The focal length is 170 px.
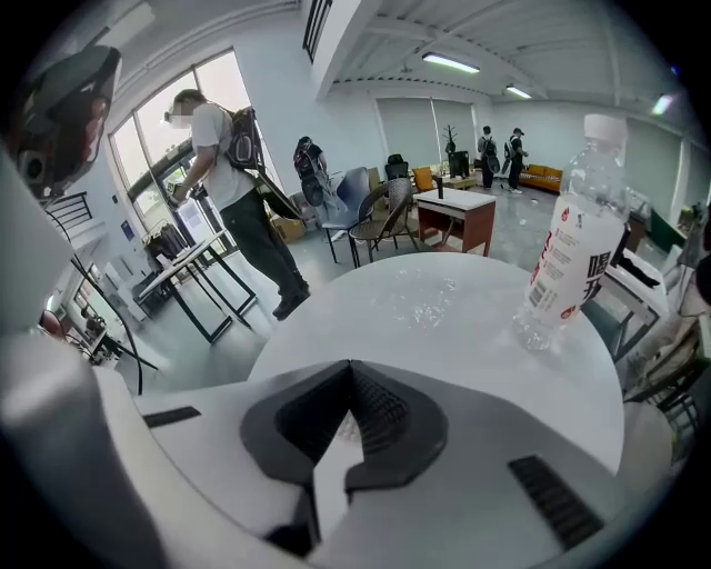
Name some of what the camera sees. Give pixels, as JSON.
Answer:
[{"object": "red-printed label", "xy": [572, 257]}]

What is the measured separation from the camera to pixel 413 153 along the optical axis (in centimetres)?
355.5

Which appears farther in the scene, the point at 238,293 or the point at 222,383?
the point at 238,293

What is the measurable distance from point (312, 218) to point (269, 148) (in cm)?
175.0

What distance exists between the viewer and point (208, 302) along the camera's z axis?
188.7 centimetres

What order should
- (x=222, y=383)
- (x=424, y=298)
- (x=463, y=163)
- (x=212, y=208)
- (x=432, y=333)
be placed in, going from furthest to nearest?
(x=463, y=163) > (x=212, y=208) > (x=222, y=383) > (x=424, y=298) > (x=432, y=333)

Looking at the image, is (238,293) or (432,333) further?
(238,293)

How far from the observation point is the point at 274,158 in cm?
277.6

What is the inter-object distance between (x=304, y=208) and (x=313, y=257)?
140.5 cm

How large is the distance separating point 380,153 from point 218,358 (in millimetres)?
4526

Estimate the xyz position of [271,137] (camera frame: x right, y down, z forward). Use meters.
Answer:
(-1.602, -2.826, 2.525)

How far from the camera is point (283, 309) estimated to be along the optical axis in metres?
1.366

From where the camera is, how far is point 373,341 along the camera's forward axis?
0.686ft

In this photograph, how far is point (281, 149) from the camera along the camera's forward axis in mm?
2713

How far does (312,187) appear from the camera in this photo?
8.113ft

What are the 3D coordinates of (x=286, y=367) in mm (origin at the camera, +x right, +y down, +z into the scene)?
(-90, 119, 204)

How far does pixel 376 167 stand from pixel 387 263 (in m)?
4.034

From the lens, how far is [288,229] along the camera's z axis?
9.455ft
